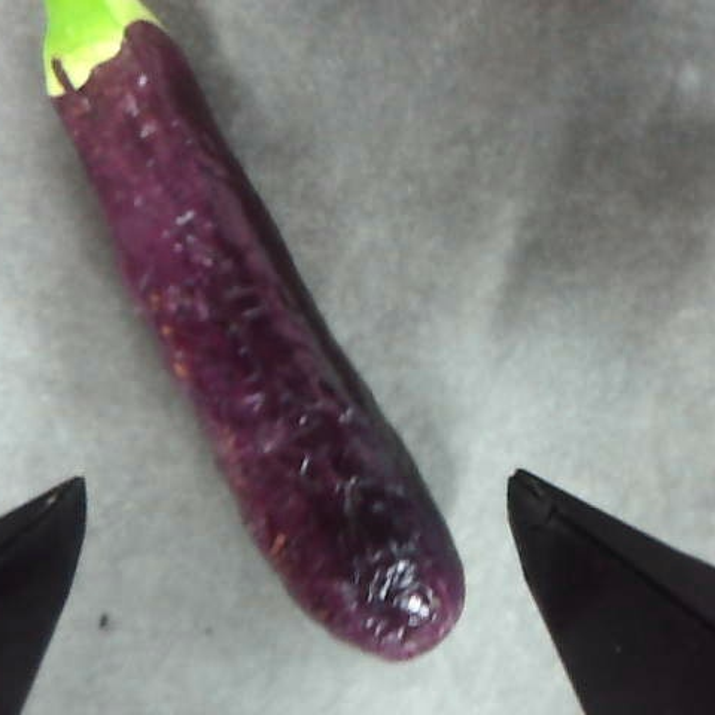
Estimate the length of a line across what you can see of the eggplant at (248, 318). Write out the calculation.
True size ≈ 3.4 cm
Endpoints: (168, 362), (306, 287)
Apparent size = √((306 − 168)² + (362 − 287)²) = 157 px
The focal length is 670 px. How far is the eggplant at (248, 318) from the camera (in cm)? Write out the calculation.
Distance from the camera = focal length × true size ÷ apparent size = 670 × 3.4 ÷ 157 = 14.5 cm
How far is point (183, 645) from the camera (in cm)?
19.2
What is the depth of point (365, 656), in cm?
19.6
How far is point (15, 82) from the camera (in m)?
0.16
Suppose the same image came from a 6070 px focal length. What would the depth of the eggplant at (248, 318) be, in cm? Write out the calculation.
Distance from the camera = focal length × true size ÷ apparent size = 6070 × 3.4 ÷ 157 = 131.5 cm
